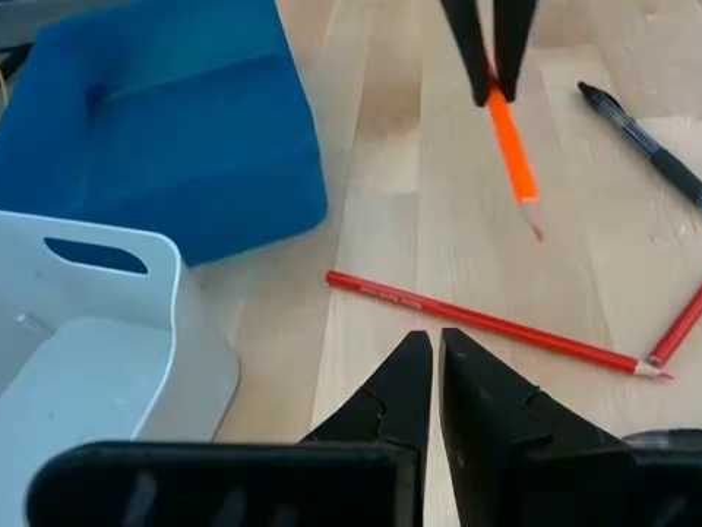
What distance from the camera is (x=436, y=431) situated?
0.203m

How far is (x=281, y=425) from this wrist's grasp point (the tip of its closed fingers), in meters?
0.137

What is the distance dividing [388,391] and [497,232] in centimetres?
21.4

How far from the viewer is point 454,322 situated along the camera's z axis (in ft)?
0.778

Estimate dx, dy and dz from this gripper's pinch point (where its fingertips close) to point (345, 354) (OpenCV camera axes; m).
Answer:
(-0.022, 0.026, 0.131)

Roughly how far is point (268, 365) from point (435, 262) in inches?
4.11

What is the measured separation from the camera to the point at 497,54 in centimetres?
17.8

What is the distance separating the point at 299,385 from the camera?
23.3cm

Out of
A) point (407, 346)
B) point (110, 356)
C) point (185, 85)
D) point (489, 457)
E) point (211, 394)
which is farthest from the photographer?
point (185, 85)

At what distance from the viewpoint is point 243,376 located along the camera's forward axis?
24.3 centimetres

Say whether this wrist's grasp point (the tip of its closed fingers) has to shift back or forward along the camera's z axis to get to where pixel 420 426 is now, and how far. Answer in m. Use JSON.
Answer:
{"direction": "back", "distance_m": 0.046}

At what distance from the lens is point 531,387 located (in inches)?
2.86

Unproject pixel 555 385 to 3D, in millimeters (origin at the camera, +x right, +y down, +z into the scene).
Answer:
(92, 55, 206)

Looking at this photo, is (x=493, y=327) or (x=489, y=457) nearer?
(x=489, y=457)

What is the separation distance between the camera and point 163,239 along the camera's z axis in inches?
7.58

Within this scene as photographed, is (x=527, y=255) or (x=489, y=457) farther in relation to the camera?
(x=527, y=255)

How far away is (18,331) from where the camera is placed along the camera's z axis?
268 mm

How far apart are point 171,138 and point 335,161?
14.3 cm

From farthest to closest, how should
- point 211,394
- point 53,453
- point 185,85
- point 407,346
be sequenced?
1. point 185,85
2. point 53,453
3. point 211,394
4. point 407,346

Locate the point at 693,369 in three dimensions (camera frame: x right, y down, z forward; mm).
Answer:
(153, 47, 197)

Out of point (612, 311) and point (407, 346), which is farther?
point (612, 311)

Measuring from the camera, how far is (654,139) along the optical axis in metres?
0.287

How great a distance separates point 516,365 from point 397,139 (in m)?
0.186

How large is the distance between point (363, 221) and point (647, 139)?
0.183 meters

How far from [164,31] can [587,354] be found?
416 mm

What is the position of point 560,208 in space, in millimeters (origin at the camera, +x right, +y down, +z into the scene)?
(123, -32, 268)

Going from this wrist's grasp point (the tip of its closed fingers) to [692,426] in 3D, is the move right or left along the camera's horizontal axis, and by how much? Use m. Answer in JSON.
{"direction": "right", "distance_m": 0.122}
